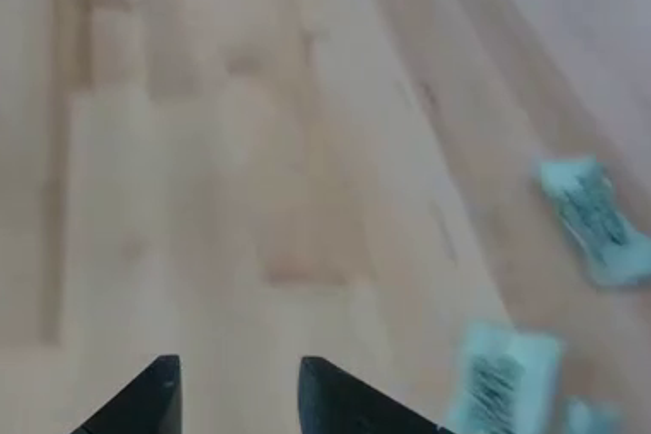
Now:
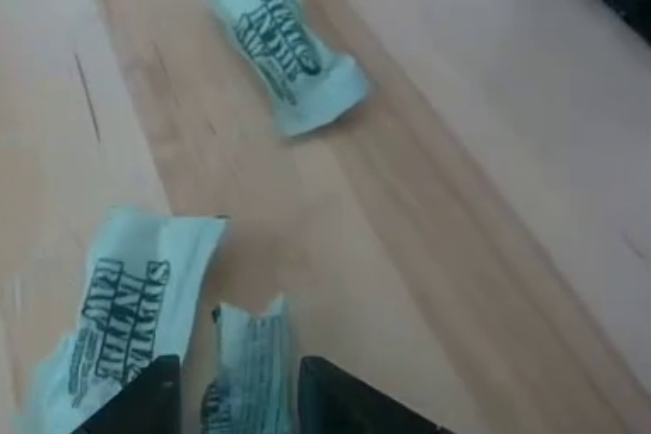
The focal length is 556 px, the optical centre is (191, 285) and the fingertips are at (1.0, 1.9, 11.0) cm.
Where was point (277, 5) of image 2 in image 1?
[595, 192]
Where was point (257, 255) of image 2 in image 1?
[576, 368]
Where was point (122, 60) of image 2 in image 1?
[468, 209]
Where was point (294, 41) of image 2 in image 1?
[606, 219]
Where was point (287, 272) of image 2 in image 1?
[602, 384]
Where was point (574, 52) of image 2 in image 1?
out of view
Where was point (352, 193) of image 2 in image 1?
[649, 337]
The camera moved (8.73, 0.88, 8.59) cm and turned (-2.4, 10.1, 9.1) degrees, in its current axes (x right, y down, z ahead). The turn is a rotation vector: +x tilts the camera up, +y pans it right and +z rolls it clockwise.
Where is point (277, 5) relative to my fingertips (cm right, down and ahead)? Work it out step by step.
Match in image 1: (595, 192)
Lens distortion: small
Corrected for the turn = (595, 192) rotated by (2.4, -10.1, -9.1) degrees = (445, 128)
Shift in x = 445 - 277 = 168 px
Pixels from centre = 445 - 191 = 254 px
Depth = (focal length * move right - pixels from centre * move ahead) / shift = (556 * 8.73 - 254 * 8.59) / 168 = (4853.88 - 2181.86) / 168 = 2672.02 / 168 = 15.9 cm
Right of the camera = (x - centre x) * depth / focal length = (277 - 191) * 15.9 / 556 = 2.5 cm
Down from the camera = (y - centre y) * depth / focal length = (5 - 285) * 15.9 / 556 = -8.0 cm
Offset = (right, down, depth) - fingertips = (2.5, -8.0, 15.9) - (1.0, 1.9, 11.0) = (1.5, -9.9, 4.9) cm
Would the fingertips close on that exact spot? no
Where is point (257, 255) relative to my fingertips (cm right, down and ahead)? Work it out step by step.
Match in image 1: (576, 368)
Lens distortion: small
Corrected for the turn = (576, 368) rotated by (2.4, -10.1, -9.1) degrees = (450, 289)
Shift in x = 450 - 257 = 193 px
Pixels from centre = 450 - 191 = 259 px
Depth = (focal length * move right - pixels from centre * move ahead) / shift = (556 * 8.73 - 259 * 8.59) / 193 = (4853.88 - 2224.81) / 193 = 2629.07 / 193 = 13.6 cm
Right of the camera = (x - centre x) * depth / focal length = (257 - 191) * 13.6 / 556 = 1.6 cm
Down from the camera = (y - centre y) * depth / focal length = (255 - 285) * 13.6 / 556 = -0.7 cm
Offset = (right, down, depth) - fingertips = (1.6, -0.7, 13.6) - (1.0, 1.9, 11.0) = (0.6, -2.6, 2.6) cm
Would the fingertips close on that exact spot? no
